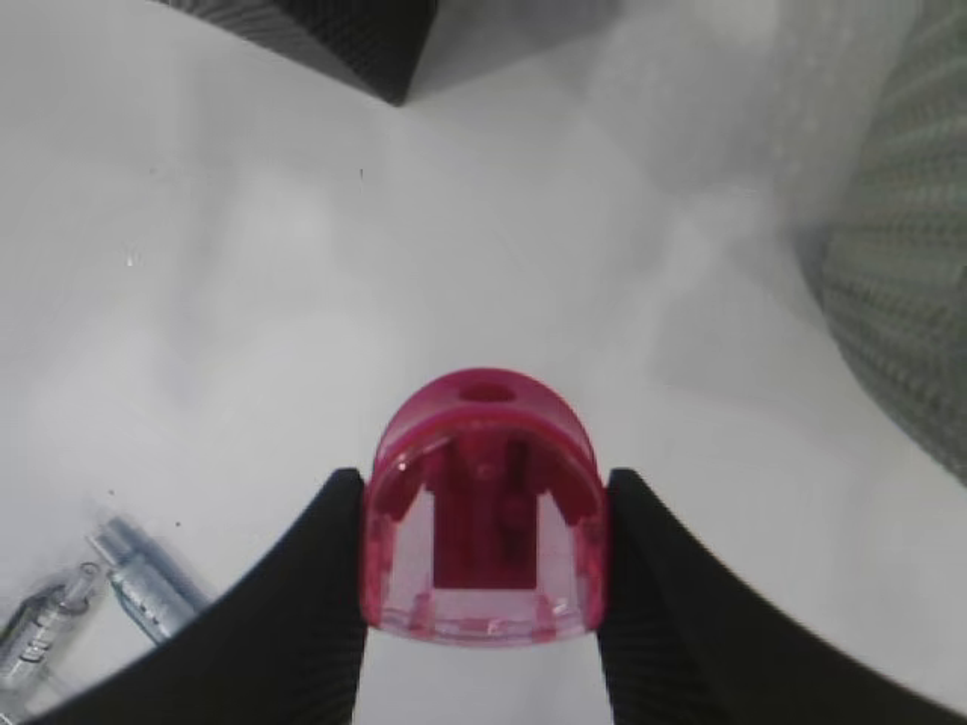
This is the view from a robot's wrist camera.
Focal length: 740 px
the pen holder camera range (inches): 4.8
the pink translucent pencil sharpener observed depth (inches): 4.2
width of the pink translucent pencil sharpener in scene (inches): 1.3
